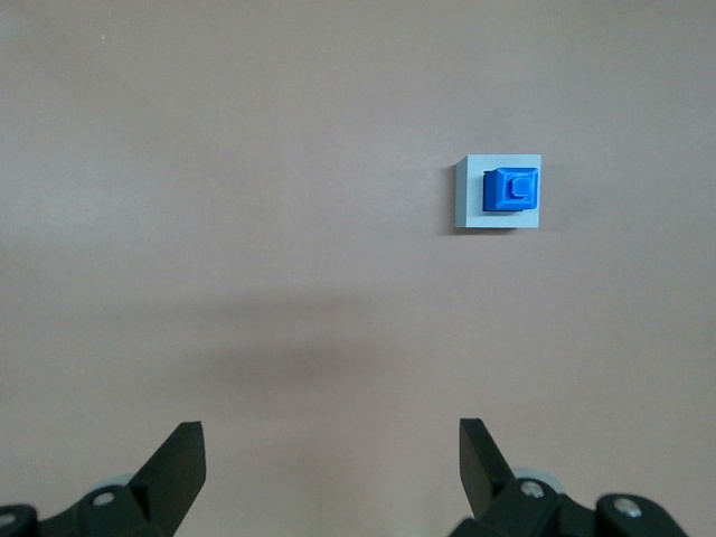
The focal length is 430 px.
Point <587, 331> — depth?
roughly 24.8 inches
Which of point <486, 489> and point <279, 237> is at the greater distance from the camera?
point <279, 237>
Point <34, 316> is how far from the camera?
roughly 25.6 inches
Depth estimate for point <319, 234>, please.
roughly 24.7 inches
